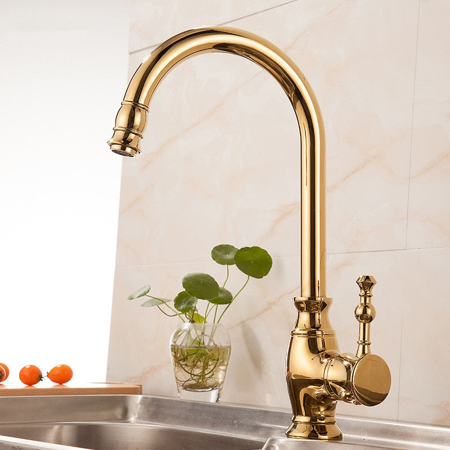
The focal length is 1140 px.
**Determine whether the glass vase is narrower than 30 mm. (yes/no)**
no

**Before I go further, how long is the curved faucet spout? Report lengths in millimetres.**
A ruler laid along the curved faucet spout would read about 265 mm.

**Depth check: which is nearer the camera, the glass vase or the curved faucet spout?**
Depth-wise, of the glass vase and the curved faucet spout, the nearer is the curved faucet spout.

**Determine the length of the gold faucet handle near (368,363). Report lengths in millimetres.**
At its longest, the gold faucet handle near (368,363) measures roughly 110 mm.

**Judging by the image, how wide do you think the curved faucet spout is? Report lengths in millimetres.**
The width across the curved faucet spout works out to 173 mm.

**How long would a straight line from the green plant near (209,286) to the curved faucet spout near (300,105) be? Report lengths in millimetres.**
In the real scene, the green plant near (209,286) and the curved faucet spout near (300,105) are separated by 291 mm, point to point.

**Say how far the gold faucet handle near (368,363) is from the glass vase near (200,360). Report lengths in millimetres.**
The gold faucet handle near (368,363) and the glass vase near (200,360) are 323 mm apart.

